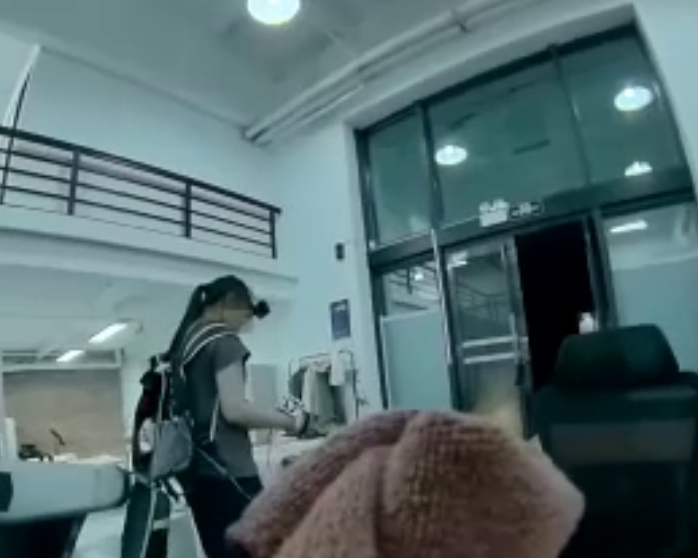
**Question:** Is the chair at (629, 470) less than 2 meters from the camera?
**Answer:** yes

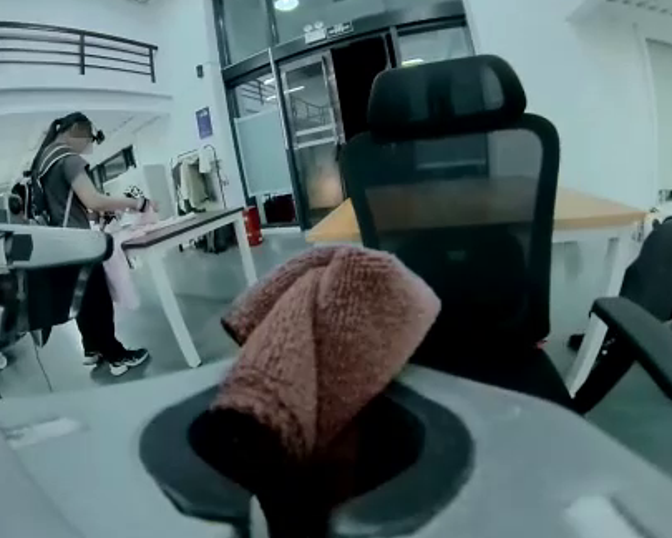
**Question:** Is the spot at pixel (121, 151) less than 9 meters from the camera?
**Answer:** yes

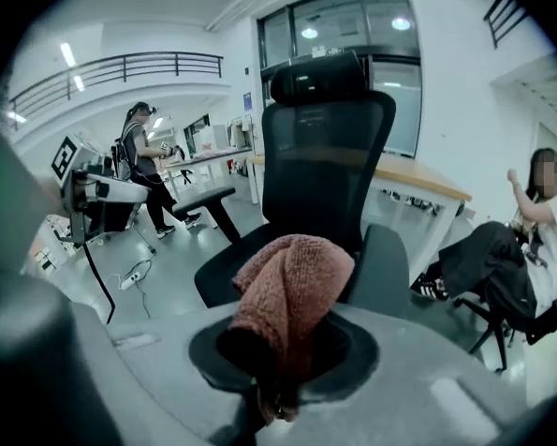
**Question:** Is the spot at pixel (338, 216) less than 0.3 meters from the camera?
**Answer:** no

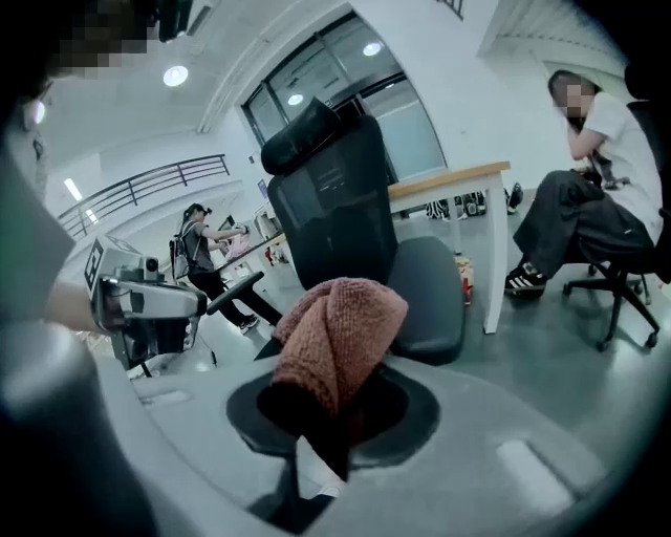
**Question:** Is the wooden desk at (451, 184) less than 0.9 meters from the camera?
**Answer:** yes

